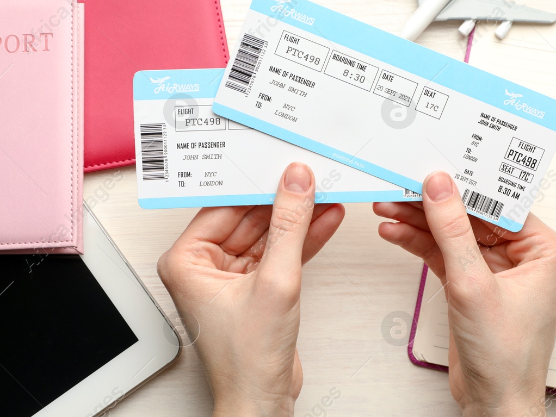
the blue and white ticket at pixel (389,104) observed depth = 30 centimetres
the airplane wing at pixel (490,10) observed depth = 36 centimetres
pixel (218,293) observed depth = 30 centimetres
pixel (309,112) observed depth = 30 centimetres
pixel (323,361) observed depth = 36 centimetres
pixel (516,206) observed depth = 31 centimetres
